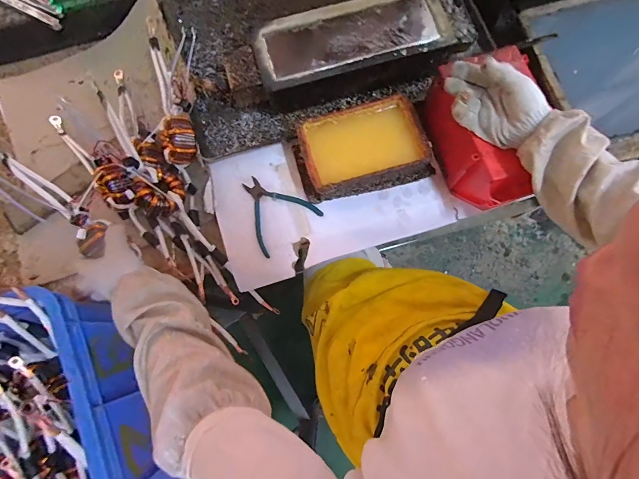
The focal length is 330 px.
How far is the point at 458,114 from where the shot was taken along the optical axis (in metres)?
0.47

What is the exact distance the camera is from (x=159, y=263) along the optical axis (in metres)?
0.58

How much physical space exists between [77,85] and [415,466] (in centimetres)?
87.4

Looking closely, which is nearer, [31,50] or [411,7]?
[411,7]

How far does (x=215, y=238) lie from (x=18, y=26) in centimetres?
56.6

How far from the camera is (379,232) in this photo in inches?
22.40

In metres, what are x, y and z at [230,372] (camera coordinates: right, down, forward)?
(-0.100, 0.149, 0.368)

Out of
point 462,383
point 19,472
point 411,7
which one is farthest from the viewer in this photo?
point 411,7

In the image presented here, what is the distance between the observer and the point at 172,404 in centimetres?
30.5

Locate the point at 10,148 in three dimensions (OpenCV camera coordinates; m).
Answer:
(-0.627, -0.185, 0.668)

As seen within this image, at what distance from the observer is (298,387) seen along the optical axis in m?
1.08

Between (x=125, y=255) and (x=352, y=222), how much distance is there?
0.35 m

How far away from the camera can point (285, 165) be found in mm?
614

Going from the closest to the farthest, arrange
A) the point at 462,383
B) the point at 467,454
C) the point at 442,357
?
the point at 467,454 → the point at 462,383 → the point at 442,357

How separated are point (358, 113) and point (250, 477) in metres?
0.53

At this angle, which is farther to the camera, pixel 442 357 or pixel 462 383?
pixel 442 357

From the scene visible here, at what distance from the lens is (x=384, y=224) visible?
0.57 metres

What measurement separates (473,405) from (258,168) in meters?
0.51

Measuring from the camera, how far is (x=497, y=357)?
26.7 cm

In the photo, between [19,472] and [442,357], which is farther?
[19,472]

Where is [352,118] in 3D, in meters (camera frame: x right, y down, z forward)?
(0.057, -0.211, 0.573)

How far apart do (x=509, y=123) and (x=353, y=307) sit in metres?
0.36

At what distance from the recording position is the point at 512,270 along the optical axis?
135.3 centimetres
